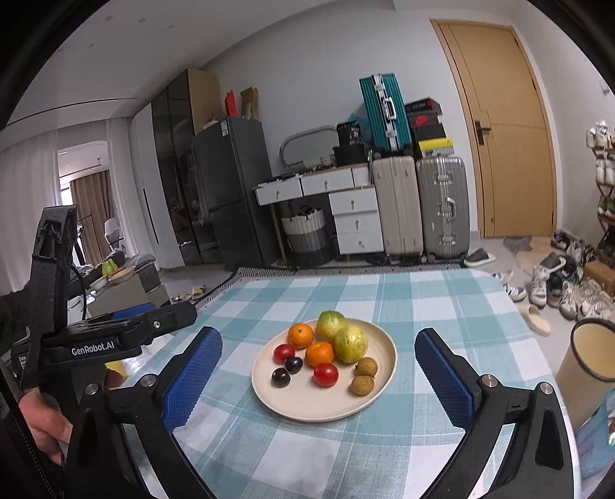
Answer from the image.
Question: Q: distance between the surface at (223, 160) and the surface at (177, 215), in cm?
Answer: 131.5cm.

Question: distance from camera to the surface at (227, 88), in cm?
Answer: 229.6cm.

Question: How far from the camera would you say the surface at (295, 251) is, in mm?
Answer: 2282mm.

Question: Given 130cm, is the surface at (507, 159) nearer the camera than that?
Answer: Nope.

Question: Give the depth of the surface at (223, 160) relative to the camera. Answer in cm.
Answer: 211.1cm.

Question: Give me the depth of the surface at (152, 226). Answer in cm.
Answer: 300.3cm.

